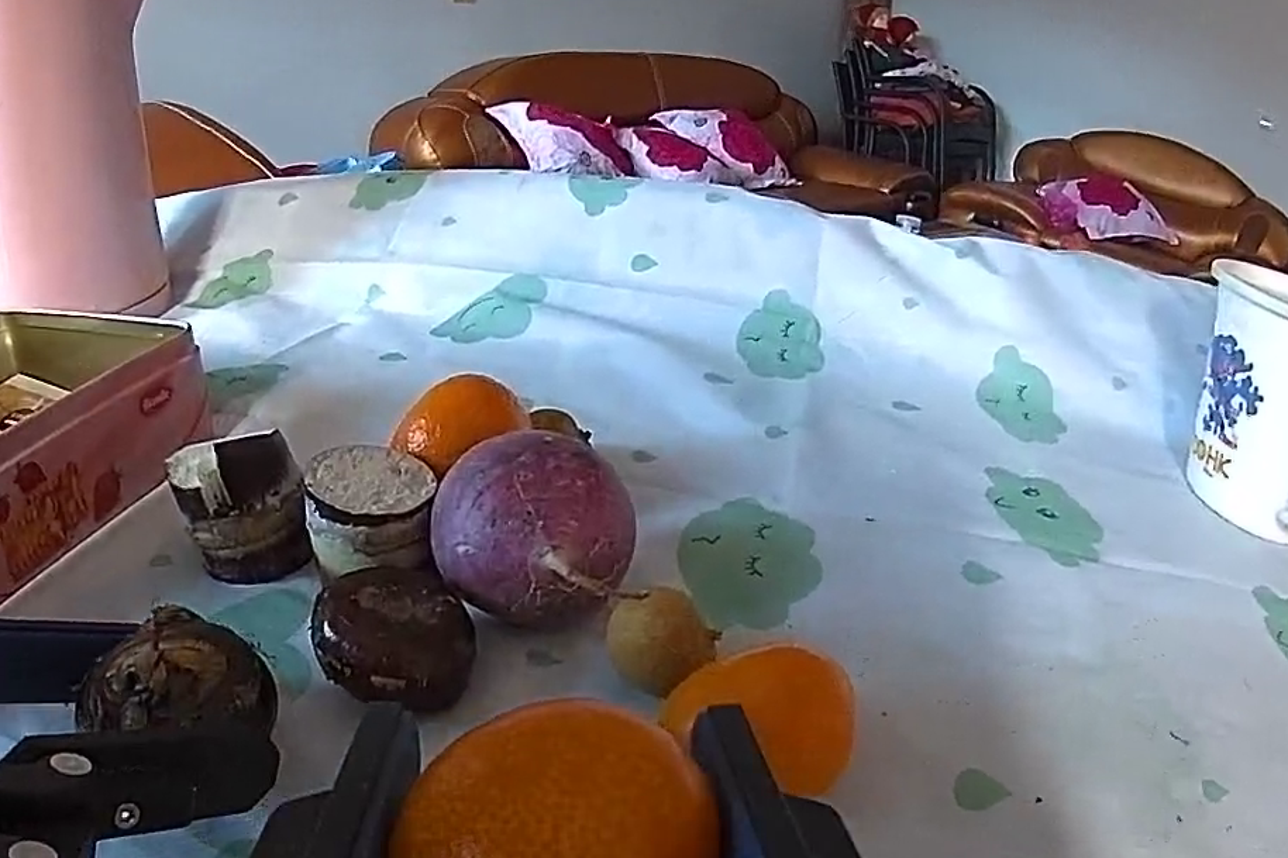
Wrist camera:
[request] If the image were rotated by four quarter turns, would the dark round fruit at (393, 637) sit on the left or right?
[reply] left
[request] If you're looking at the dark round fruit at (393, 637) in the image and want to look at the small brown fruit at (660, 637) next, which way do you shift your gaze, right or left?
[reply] right
